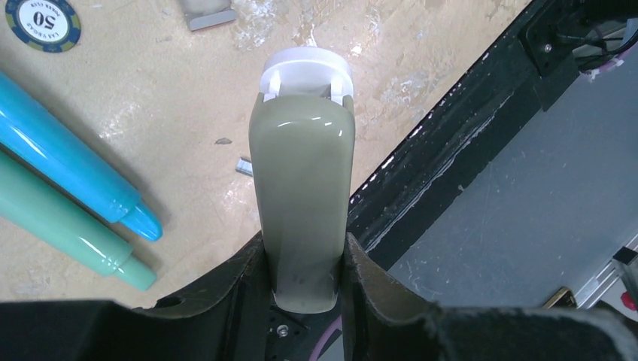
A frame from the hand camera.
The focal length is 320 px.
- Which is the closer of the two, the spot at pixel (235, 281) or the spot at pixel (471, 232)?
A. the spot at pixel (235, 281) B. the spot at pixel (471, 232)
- A
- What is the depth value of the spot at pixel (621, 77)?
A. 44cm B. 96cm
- A
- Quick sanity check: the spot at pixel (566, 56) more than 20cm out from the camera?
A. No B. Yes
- B
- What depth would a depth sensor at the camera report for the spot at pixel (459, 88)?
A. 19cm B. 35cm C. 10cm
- B
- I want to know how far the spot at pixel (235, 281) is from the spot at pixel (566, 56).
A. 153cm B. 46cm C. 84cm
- B
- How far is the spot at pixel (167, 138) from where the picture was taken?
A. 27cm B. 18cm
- A
